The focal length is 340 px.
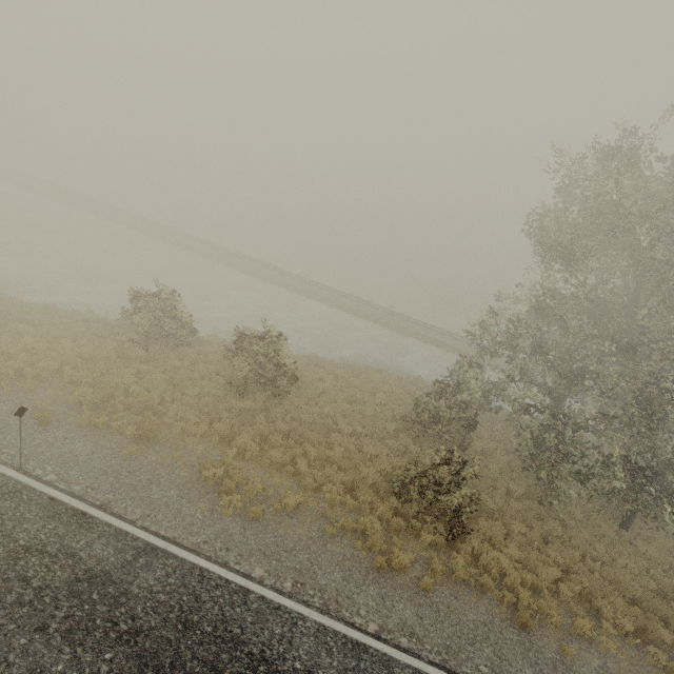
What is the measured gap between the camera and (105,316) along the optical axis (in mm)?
18094

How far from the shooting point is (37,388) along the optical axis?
11461 mm

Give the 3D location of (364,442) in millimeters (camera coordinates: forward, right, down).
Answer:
(14133, 1170, 4439)

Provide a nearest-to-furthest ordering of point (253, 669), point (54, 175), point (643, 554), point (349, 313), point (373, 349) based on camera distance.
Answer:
point (253, 669) → point (643, 554) → point (373, 349) → point (349, 313) → point (54, 175)

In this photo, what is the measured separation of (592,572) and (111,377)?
18772 mm

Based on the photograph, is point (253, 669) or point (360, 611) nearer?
point (253, 669)

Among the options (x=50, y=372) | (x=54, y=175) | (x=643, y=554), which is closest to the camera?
(x=50, y=372)

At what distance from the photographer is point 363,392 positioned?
19.0m

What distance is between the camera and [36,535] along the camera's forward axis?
23.8ft

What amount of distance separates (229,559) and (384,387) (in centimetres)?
1292

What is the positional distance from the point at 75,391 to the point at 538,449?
17.0 metres

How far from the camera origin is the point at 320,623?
7480 mm

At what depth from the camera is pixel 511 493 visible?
14.6m

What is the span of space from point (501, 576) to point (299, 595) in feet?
21.6

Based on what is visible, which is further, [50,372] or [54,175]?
[54,175]

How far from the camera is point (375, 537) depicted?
31.7 feet

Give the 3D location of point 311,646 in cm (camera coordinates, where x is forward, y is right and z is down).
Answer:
(702, -54, 644)

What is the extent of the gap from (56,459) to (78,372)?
4856 mm

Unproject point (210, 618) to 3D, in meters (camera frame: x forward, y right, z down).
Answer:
(6.89, -2.59, 5.76)

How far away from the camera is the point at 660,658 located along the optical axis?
9.13 metres

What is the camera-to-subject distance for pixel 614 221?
12484 mm

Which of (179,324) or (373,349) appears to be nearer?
(179,324)
